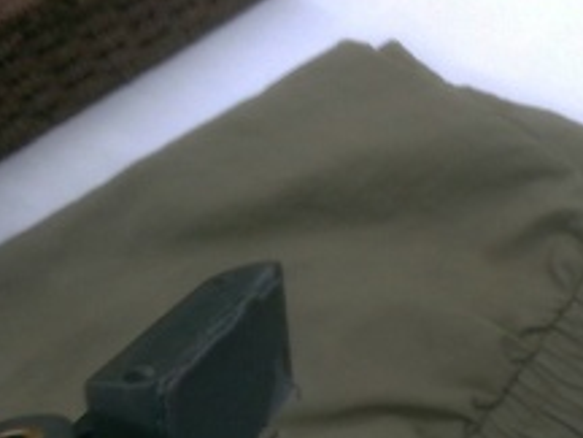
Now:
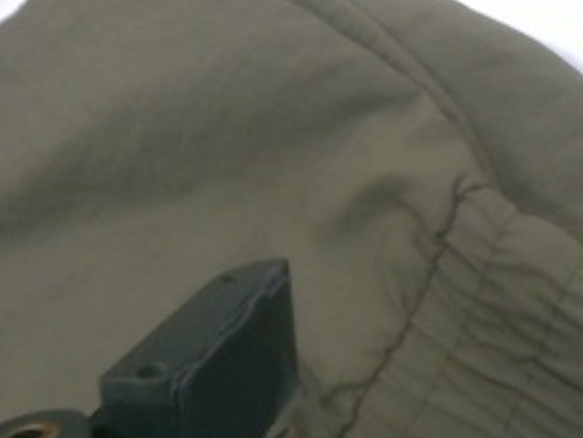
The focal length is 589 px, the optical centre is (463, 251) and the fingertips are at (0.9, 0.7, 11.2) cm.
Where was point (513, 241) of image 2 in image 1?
out of view
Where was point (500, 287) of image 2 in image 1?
out of view
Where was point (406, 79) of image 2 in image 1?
[564, 161]
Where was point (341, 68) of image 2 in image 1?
[523, 150]
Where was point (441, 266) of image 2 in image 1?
out of view
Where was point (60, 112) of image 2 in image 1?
[304, 156]
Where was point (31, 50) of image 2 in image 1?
[274, 117]
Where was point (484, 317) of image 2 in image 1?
out of view
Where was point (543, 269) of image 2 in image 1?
out of view
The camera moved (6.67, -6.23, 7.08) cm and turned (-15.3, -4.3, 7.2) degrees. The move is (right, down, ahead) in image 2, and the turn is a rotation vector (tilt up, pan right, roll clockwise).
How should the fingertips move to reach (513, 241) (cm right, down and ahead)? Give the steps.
Same point in image 1: out of view, so can't triangulate
Estimated depth ≈ 12.5 cm
Right of the camera = (x − centre x) × depth ÷ focal length = (513 − 463) × 12.5 ÷ 589 = 1.1 cm
Down from the camera = (y − centre y) × depth ÷ focal length = (241 − 251) × 12.5 ÷ 589 = -0.2 cm
From the fingertips = (right, down, depth) − fingertips = (1.1, -0.2, 12.5) − (0.9, 0.7, 11.2) = (0.2, -0.9, 1.3) cm
Would the fingertips close on that exact spot? maybe
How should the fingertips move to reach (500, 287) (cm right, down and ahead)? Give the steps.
Same point in image 1: out of view, so can't triangulate
Estimated depth ≈ 12.4 cm
Right of the camera = (x − centre x) × depth ÷ focal length = (500 − 463) × 12.4 ÷ 589 = 0.8 cm
Down from the camera = (y − centre y) × depth ÷ focal length = (287 − 251) × 12.4 ÷ 589 = 0.8 cm
From the fingertips = (right, down, depth) − fingertips = (0.8, 0.8, 12.4) − (0.9, 0.7, 11.2) = (-0.1, 0.1, 1.2) cm
Would the fingertips close on that exact spot? maybe
